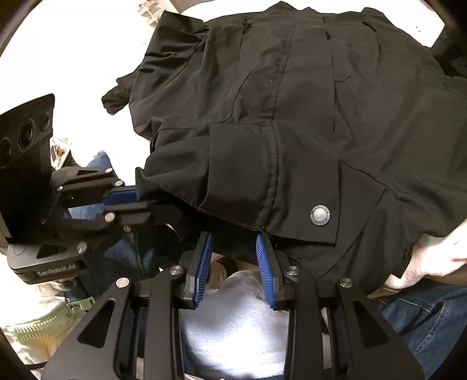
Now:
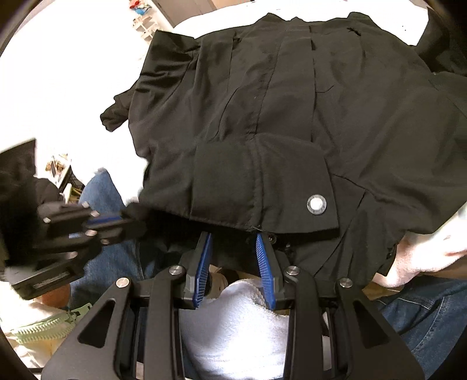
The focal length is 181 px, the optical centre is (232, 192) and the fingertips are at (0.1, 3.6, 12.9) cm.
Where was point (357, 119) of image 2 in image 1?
[375, 112]
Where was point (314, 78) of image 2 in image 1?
[331, 66]
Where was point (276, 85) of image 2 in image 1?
[293, 70]
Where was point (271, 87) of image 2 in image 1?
[287, 72]
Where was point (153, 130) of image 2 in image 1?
[156, 108]
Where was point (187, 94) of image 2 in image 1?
[194, 75]
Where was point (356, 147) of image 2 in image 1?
[375, 141]
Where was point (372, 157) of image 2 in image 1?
[391, 153]
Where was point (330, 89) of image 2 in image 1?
[348, 78]
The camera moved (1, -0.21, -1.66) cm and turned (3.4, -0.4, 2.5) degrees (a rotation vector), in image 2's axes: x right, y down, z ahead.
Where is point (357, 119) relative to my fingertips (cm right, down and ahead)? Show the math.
Same point in image 1: (375, 112)
Lens distortion: too large to triangulate
Estimated depth: about 14.9 cm
Right of the camera: about 13.5 cm
Down from the camera: about -7.9 cm
Offset = (right, down, depth) - fingertips = (13.5, -7.9, 14.9) - (0.1, 3.6, 12.9) = (13.4, -11.5, 2.0) cm
Between the fingers? no
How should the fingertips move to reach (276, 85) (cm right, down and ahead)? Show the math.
Same point in image 1: (293, 70)
Lens distortion: too large to triangulate
Estimated depth: about 19.5 cm
Right of the camera: about 5.6 cm
Down from the camera: about -13.6 cm
Offset = (right, down, depth) - fingertips = (5.6, -13.6, 19.5) - (0.1, 3.6, 12.9) = (5.5, -17.2, 6.6) cm
Between the fingers? no
